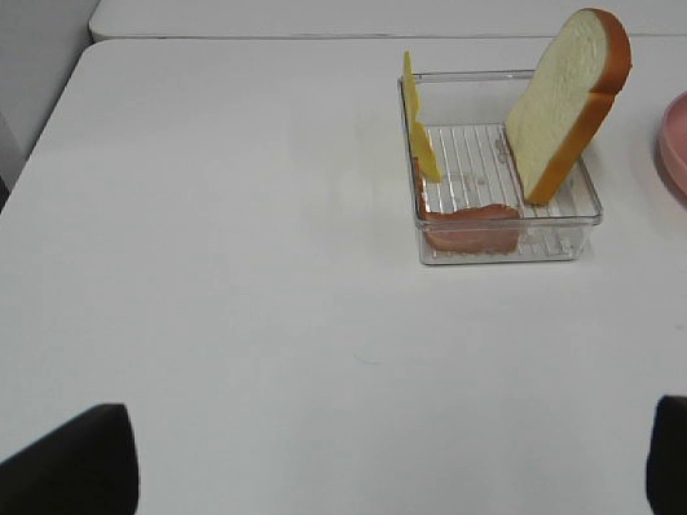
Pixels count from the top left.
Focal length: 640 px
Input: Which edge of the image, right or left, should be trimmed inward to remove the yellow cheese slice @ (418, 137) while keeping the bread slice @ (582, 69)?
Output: Left.
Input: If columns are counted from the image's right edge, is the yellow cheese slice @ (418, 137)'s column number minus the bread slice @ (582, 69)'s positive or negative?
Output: Positive.
